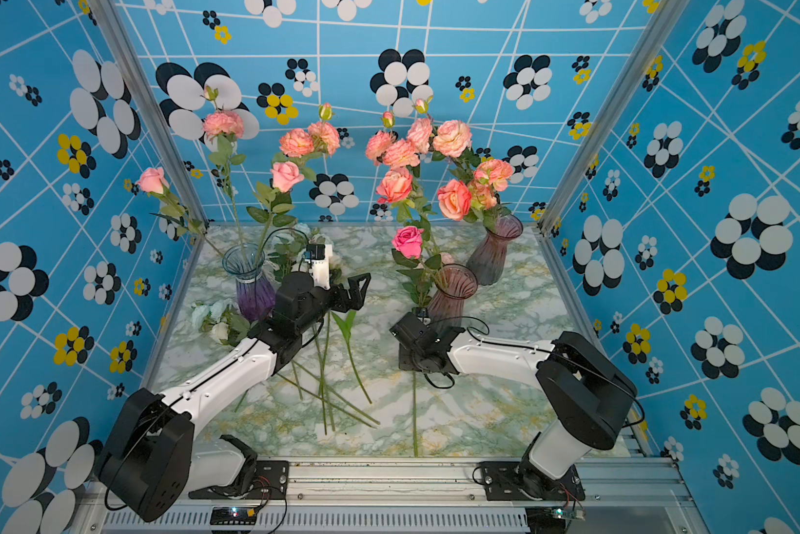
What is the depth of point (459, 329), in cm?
67.1
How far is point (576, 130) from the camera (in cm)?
99.3
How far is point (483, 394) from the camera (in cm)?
87.2
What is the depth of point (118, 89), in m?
0.843
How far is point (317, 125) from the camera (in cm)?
75.0
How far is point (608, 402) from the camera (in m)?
0.459
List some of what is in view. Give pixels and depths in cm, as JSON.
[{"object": "pink peony flower stem", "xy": [421, 134], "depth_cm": 74.7}, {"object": "single pink rose stem", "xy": [454, 196], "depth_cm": 68.7}]
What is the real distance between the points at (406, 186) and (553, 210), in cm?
74.2
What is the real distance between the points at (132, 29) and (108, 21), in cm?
5.1
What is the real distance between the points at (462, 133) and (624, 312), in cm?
64.5
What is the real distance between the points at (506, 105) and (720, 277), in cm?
58.7
